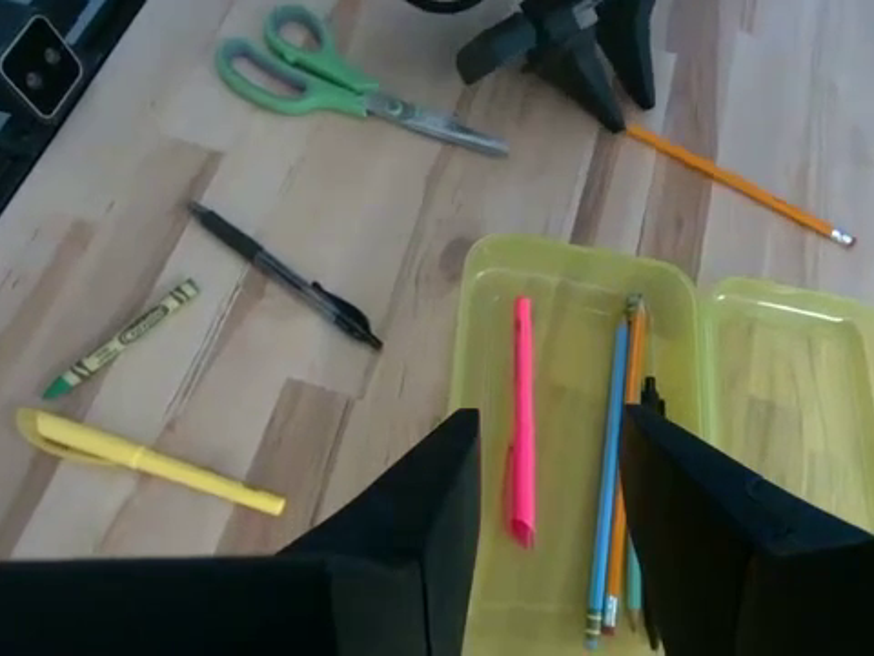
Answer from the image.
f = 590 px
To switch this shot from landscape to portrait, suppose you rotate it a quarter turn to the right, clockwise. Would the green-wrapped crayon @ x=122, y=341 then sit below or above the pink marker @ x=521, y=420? Above
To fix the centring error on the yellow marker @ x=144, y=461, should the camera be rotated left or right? Left
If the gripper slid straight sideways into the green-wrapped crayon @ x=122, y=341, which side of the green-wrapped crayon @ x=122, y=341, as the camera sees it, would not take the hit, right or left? Left
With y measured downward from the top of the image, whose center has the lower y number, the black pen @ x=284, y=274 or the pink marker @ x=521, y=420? The black pen
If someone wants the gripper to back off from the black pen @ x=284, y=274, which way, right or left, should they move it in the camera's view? Right
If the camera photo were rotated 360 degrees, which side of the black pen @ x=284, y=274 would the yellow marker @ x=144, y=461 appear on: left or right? Left
